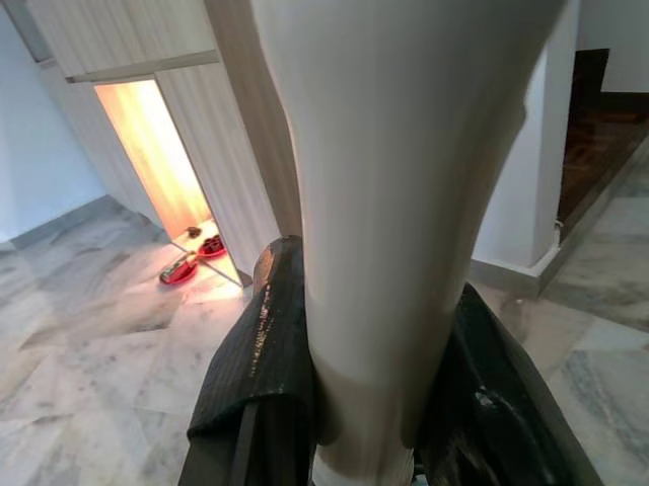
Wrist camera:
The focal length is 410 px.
Distance to pixel (8,463) exceeds distance to pixel (200,22) by how much in cm? Tell me briefly.
The extra depth of pixel (8,463) over pixel (200,22) is 23.2 centimetres.
What distance is pixel (537,241) from the camera at in cm? Tell me briefly.
The scene depth at pixel (537,241) is 107.6 centimetres.
Camera-to-pixel (401,394) range in cm? Tell me briefly.
Pixel (401,394) has a depth from the camera of 6.1 centimetres.
